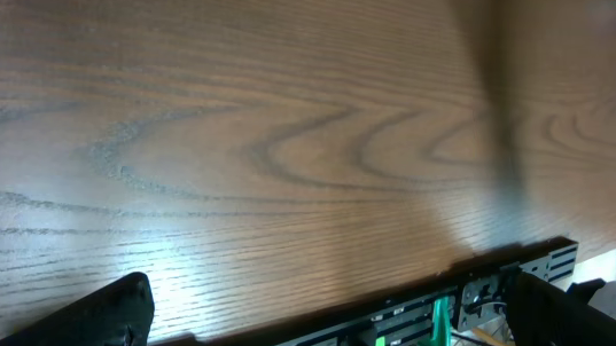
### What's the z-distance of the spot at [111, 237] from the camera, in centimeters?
27.0 centimeters

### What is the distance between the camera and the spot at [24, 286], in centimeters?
25.1 centimeters

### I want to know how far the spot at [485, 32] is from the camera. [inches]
16.0 inches

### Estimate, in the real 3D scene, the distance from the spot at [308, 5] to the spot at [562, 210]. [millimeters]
542 millimeters

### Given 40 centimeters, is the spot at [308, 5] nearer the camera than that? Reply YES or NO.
YES

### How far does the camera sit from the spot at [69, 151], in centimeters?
24.5 centimeters

